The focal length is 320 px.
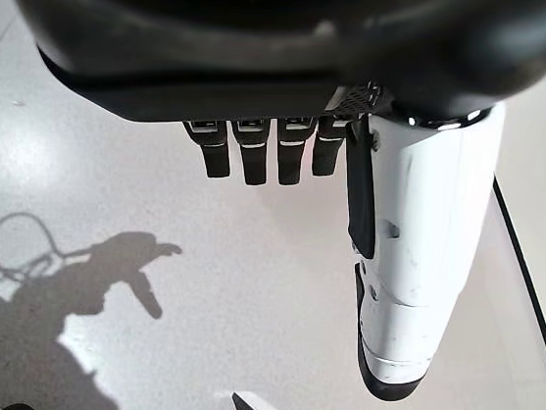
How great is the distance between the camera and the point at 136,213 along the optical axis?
1.975ft

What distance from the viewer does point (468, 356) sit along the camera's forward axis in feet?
3.26

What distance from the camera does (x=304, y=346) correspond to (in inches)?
27.31

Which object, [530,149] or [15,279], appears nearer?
[15,279]

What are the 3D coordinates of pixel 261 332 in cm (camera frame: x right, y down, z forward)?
(-2.5, 26.1, 65.5)

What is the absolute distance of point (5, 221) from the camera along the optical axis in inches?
20.12

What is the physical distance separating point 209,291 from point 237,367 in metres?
0.15

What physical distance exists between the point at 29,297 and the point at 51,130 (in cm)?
28.9

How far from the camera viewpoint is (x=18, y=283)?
495 millimetres

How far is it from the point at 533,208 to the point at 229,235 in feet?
4.26

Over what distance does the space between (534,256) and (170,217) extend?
1.41 metres

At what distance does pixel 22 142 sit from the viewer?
0.55 m

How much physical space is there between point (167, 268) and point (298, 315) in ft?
1.00

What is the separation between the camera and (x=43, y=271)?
516 millimetres

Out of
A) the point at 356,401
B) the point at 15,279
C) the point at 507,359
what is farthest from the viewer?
the point at 507,359

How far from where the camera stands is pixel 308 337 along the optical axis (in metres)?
0.70

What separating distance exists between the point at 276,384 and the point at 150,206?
1.428ft

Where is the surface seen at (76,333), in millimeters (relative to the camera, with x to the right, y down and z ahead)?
(-317, 209, 513)

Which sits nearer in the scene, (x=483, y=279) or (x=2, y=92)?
(x=2, y=92)

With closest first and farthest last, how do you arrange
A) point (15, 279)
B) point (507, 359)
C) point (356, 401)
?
point (15, 279)
point (356, 401)
point (507, 359)

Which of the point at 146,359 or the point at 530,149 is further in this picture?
the point at 530,149

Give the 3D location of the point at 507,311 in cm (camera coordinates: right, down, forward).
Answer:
(84.6, 38.5, 116.1)

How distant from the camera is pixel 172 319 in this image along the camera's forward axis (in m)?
0.59
